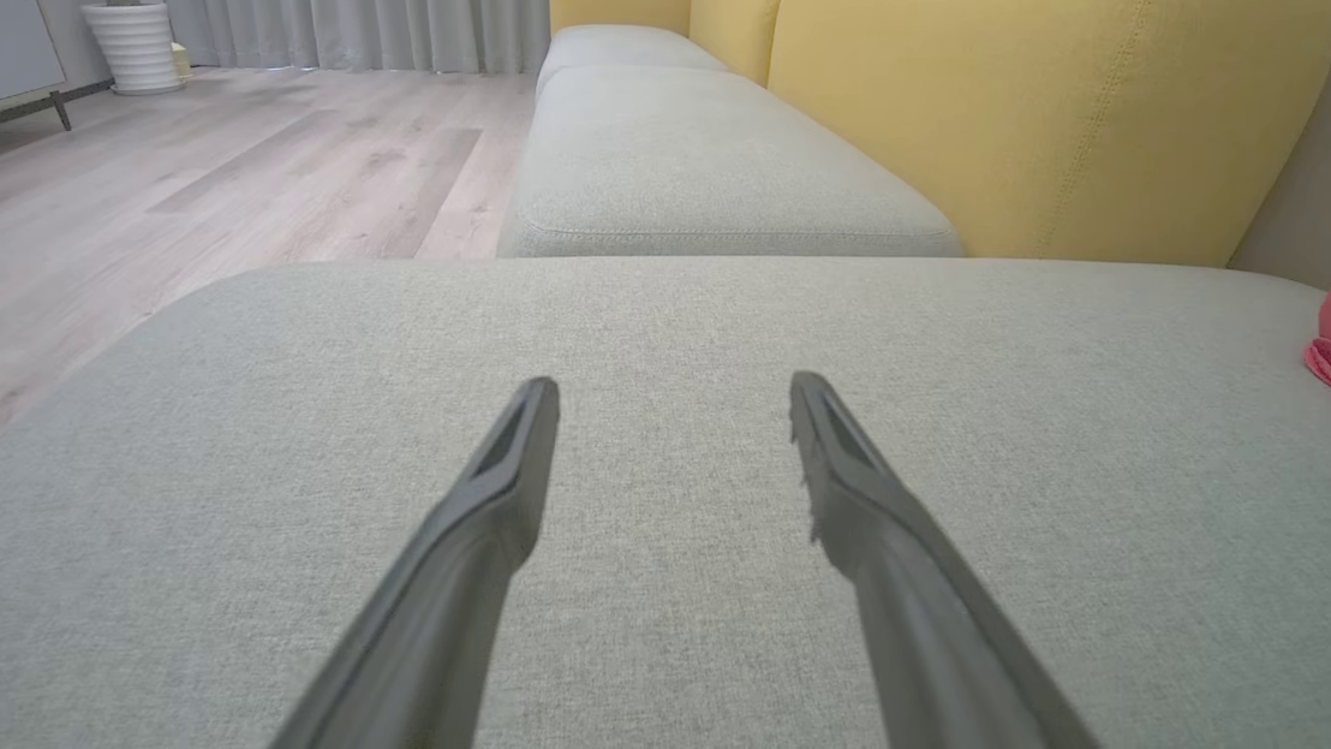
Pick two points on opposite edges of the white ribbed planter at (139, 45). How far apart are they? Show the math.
Physical size: about 27.6 cm
Edge pixels: (104, 52), (171, 39)
Apparent size = sqrt((171 - 104)^2 + (52 - 39)^2) = 68 px
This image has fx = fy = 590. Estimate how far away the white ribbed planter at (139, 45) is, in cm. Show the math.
Depth = focal length * physical size / apparent size = 590 * 27.6 / 68 = 239.5 cm
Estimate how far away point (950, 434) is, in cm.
29.8
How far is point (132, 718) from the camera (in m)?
0.176
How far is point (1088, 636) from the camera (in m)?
0.217
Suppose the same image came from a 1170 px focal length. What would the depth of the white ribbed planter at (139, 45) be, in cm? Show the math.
Depth = focal length * physical size / apparent size = 1170 * 27.6 / 68 = 474.9 cm
